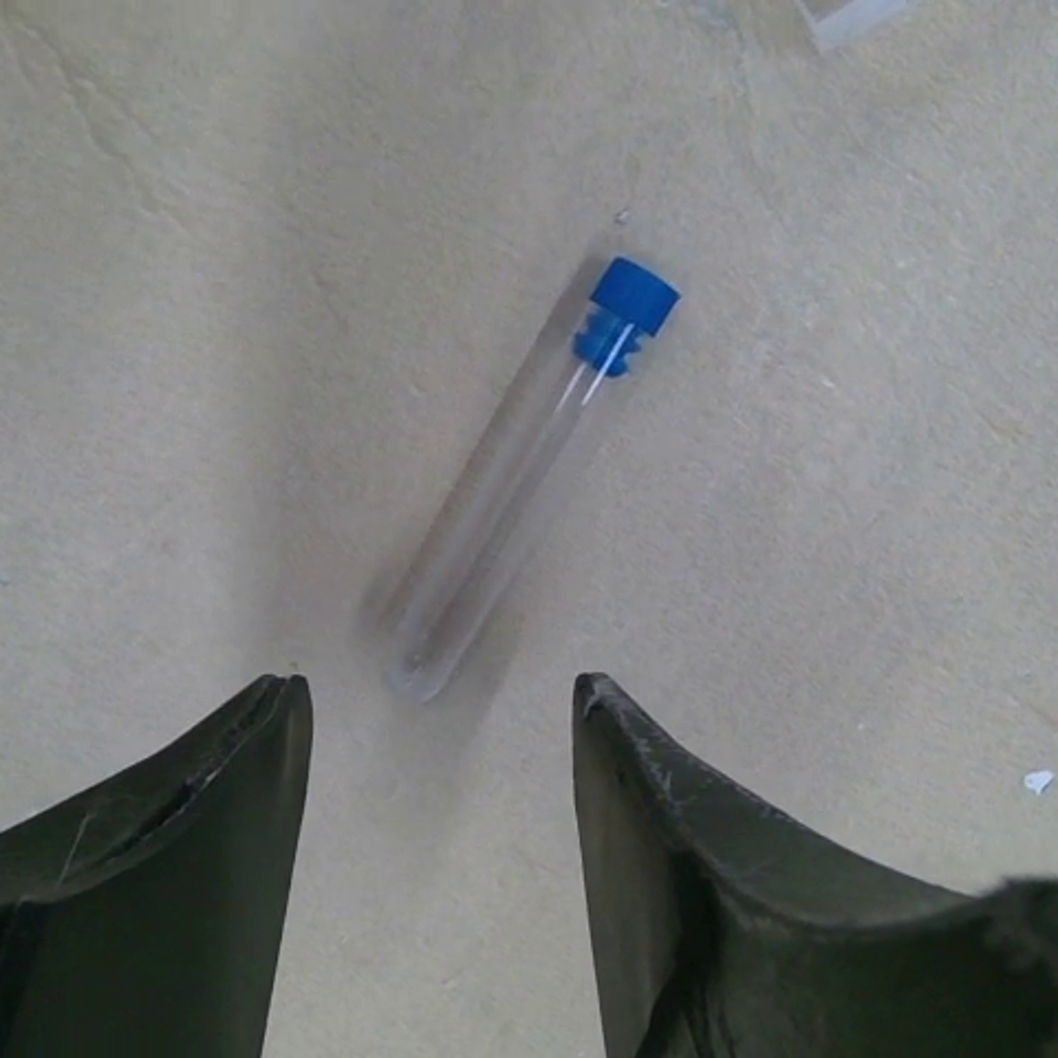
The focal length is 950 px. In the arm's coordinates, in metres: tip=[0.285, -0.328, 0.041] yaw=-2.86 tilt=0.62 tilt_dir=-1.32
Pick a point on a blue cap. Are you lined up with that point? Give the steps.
Blue cap: at (633, 292)
Going straight down, the gripper lands at: (441, 643)
Error right in the image ≈ 0.030 m
Error up in the image ≈ 0.062 m
Image right, in the arm's axes = (cos(yaw), sin(yaw)) = (cos(-2.86), sin(-2.86)) = (-0.961, -0.278)
Image up, in the arm's axes = (-sin(yaw), cos(yaw)) = (0.278, -0.961)
Move = error right × image right + error up × image up = 0.030 × (-0.961, -0.278) + 0.062 × (0.278, -0.961) = (-0.012, -0.068) m
Target = tip + move = (0.285, -0.328) + (-0.012, -0.068) = (0.273, -0.396) m
Length of the move = √((-0.012)² + (-0.068)²) = 0.069 m
Lined up (within 0.02 m)? 0.069 ≥ 0.02, so no
